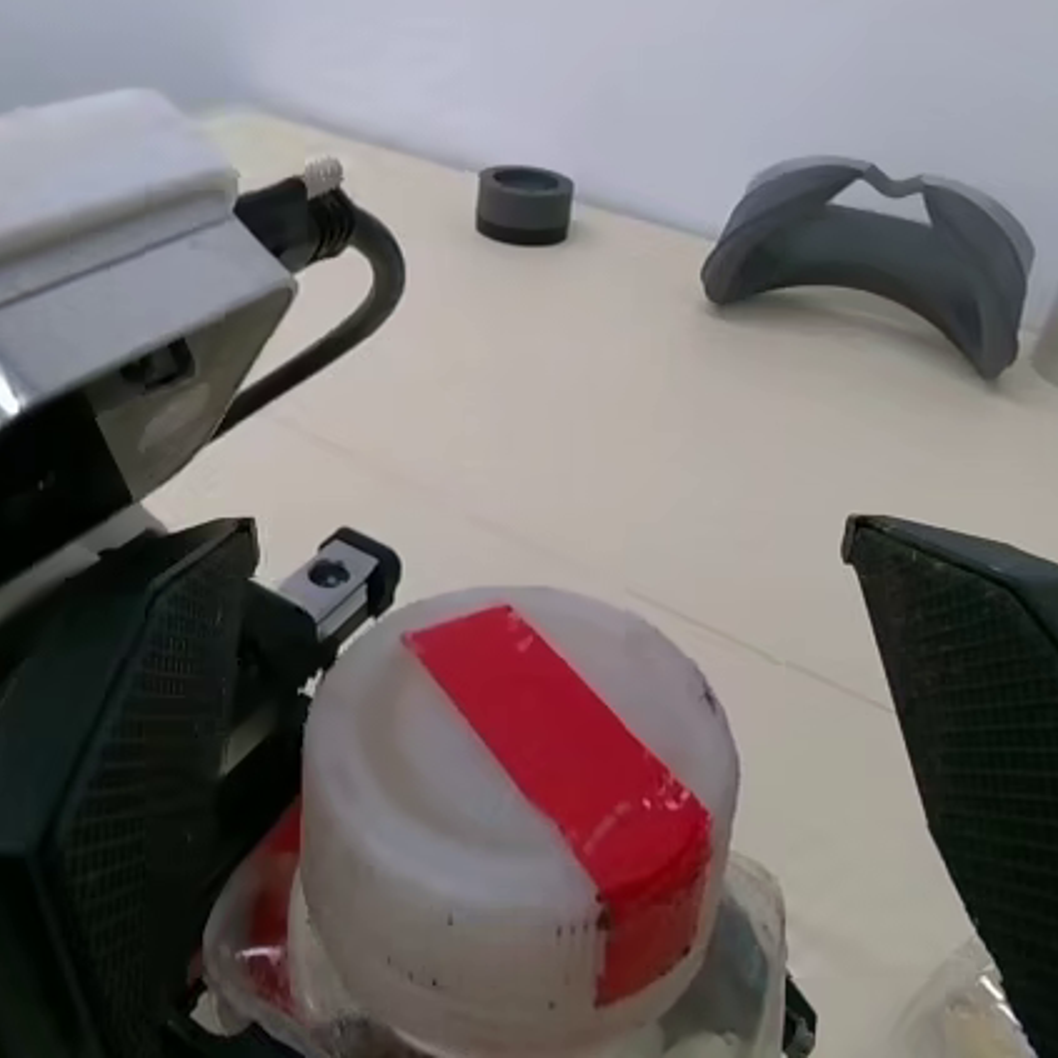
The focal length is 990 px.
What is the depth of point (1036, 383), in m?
0.524
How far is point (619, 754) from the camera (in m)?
0.090
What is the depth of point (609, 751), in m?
0.090
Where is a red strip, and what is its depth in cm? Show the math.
Position in the image: (634, 826)
Endpoints: (493, 609), (679, 960)
Span in pixels = sqrt((679 - 493)**2 + (960 - 609)**2) = 397 px
Real span ~ 3.7 cm
Depth = focal length * real span / span in pixels = 990 * 3.7 / 397 = 9.2 cm
